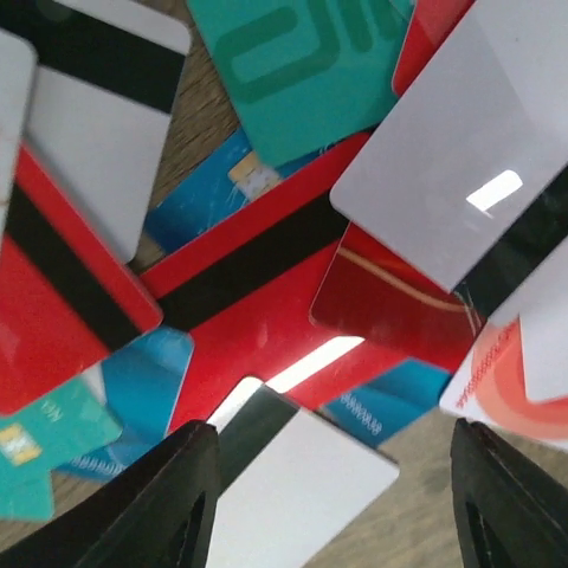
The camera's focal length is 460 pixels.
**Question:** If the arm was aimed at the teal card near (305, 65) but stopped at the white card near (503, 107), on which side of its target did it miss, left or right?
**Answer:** right

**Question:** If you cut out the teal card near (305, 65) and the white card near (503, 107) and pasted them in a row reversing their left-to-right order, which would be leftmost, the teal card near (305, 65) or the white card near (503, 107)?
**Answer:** the white card

